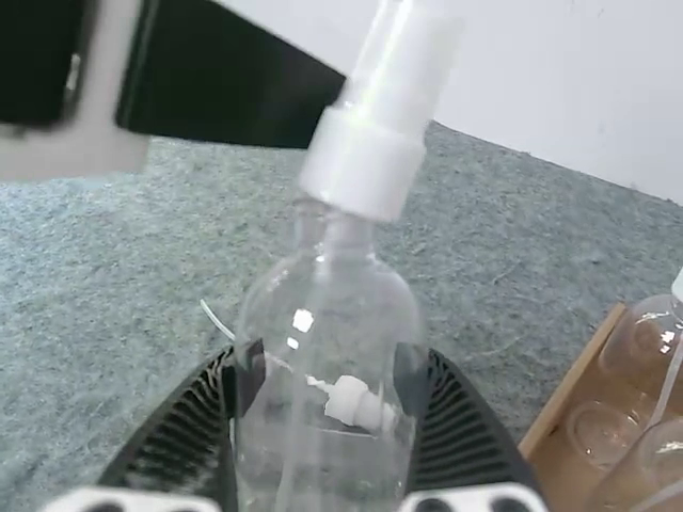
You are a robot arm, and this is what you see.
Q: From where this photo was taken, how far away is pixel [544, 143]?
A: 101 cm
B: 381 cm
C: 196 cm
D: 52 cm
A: D
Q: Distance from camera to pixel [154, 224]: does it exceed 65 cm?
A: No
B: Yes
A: A
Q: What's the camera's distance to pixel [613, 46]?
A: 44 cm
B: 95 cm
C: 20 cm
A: A
